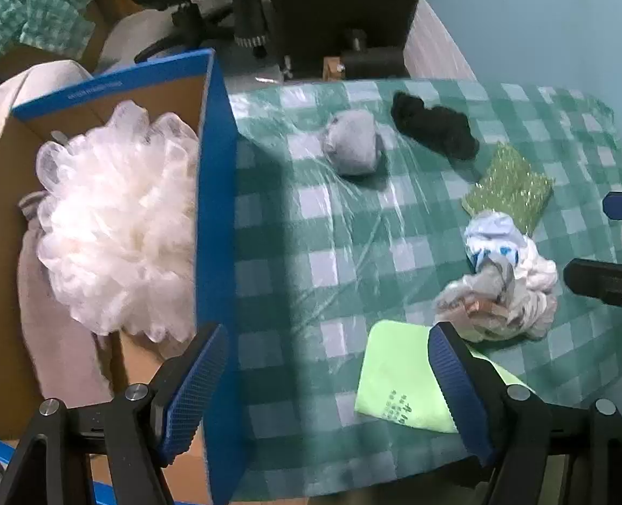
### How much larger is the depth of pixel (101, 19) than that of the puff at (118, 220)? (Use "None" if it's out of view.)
Around 107.1 centimeters deeper.

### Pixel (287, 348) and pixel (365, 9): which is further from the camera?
Pixel (365, 9) lies farther out.

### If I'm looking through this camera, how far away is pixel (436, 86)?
Roughly 32.9 centimeters.

